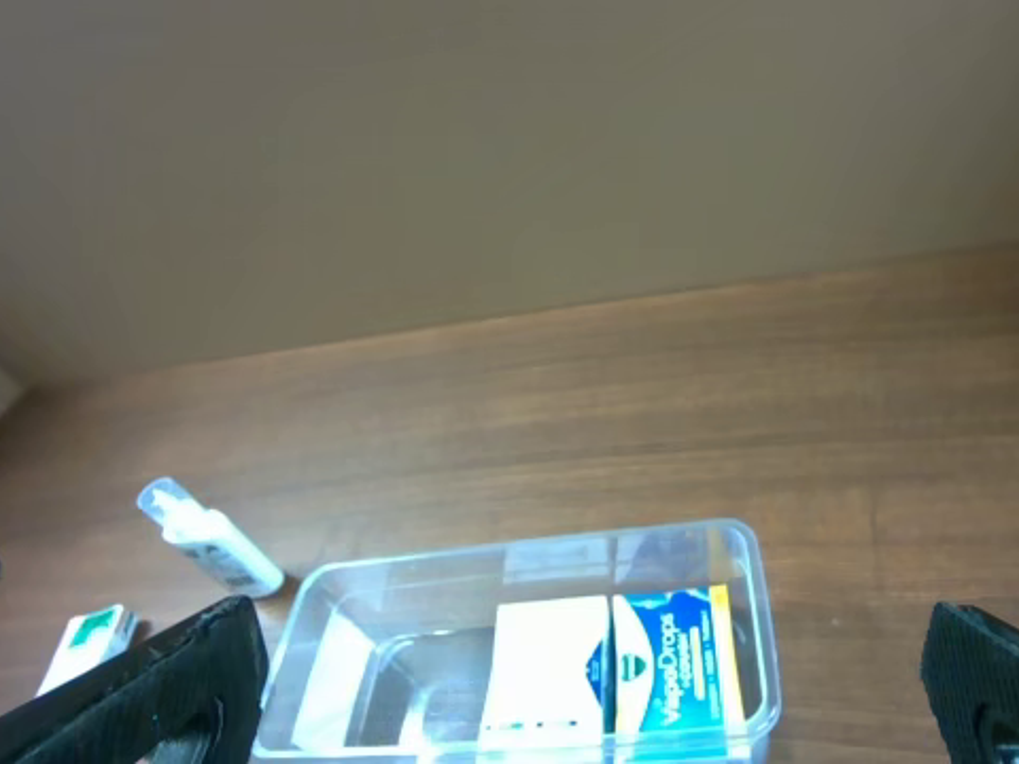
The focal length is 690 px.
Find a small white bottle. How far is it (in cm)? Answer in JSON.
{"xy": [200, 531], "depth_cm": 54.8}
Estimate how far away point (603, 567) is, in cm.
47.6
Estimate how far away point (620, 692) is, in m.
0.431
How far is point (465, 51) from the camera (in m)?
0.606
